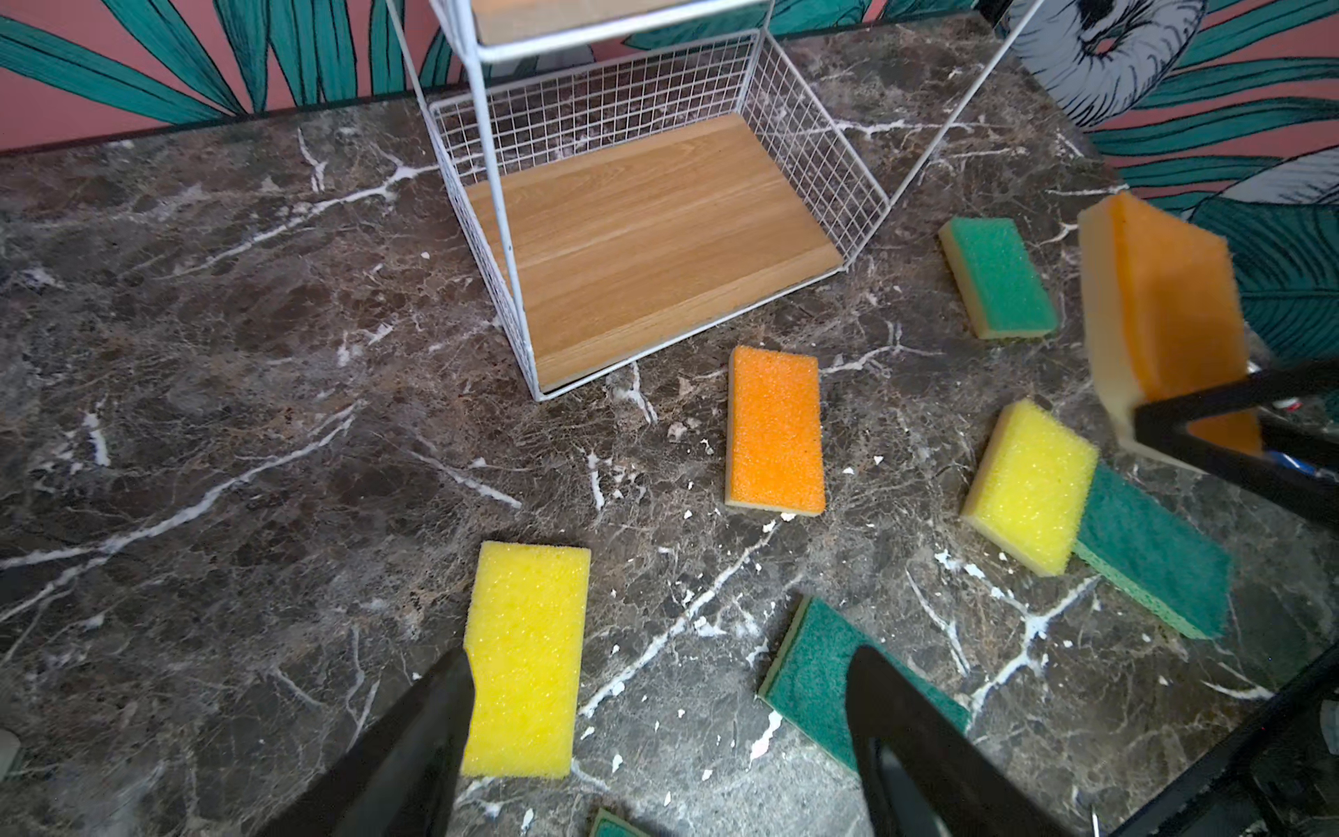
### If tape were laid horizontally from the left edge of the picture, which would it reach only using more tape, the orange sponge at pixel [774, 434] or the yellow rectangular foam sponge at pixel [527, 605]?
the orange sponge

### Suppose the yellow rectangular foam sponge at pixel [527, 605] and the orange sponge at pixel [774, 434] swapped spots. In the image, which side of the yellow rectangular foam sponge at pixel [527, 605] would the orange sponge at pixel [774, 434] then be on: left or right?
left

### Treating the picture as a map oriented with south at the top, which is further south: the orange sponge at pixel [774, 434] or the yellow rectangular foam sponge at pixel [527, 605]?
the orange sponge

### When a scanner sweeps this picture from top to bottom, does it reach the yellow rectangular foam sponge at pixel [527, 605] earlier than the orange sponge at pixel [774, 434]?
no

